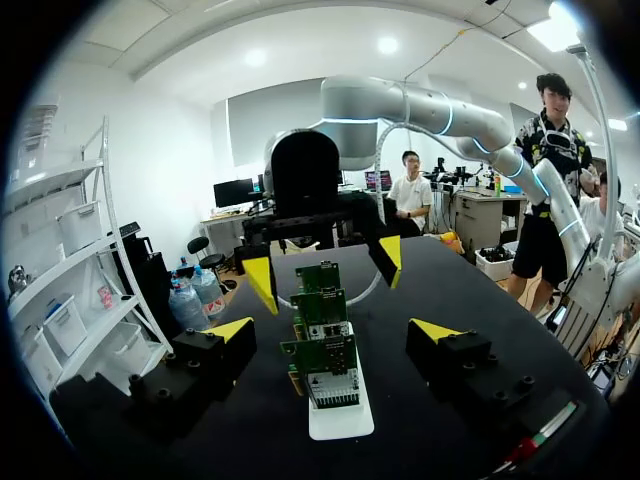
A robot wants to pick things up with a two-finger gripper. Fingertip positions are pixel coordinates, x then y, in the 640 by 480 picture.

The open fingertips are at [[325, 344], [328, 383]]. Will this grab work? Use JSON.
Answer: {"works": true}

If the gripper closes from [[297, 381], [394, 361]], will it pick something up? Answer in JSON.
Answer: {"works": false, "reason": "slips"}

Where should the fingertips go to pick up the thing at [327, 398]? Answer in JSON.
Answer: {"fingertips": [[276, 365], [368, 356]]}

